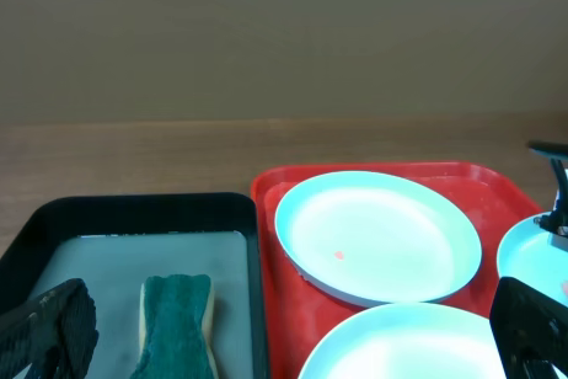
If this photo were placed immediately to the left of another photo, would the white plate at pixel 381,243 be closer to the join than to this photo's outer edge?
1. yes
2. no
1

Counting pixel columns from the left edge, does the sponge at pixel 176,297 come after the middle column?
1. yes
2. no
2

